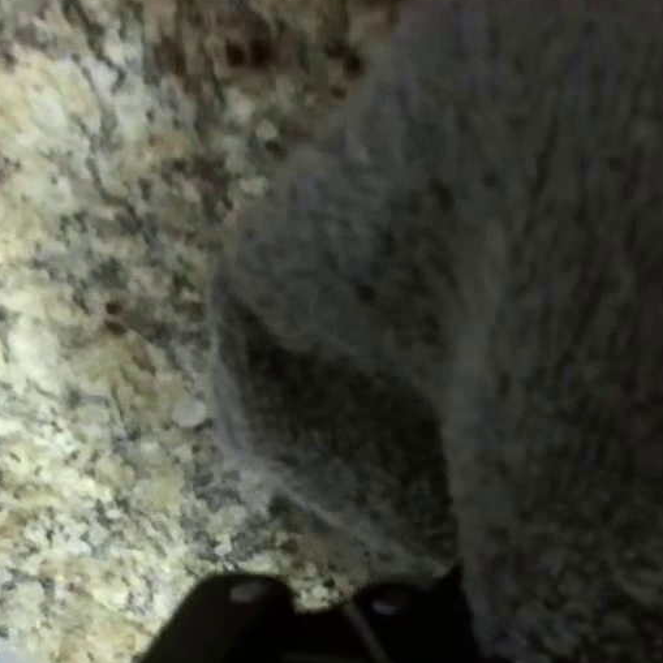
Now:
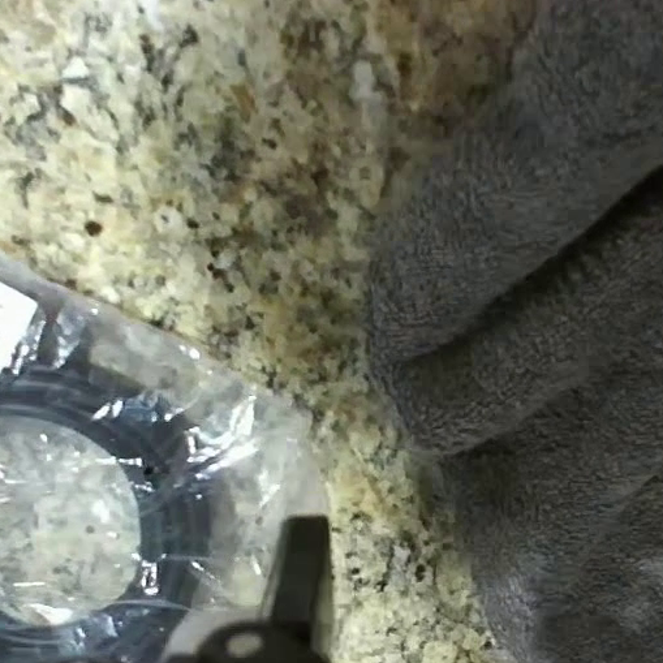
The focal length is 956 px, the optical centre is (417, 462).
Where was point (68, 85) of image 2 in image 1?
out of view
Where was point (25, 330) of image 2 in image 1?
out of view
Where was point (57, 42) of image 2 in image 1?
out of view
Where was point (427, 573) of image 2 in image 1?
out of view
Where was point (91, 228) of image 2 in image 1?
out of view
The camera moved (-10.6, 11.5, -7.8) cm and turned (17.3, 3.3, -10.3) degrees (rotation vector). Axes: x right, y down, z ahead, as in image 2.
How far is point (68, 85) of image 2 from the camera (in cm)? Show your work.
Same point in image 1: out of view, so can't triangulate
Estimated depth ≈ 29.6 cm
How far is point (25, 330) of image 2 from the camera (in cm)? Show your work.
Same point in image 1: out of view, so can't triangulate
Estimated depth ≈ 29.4 cm
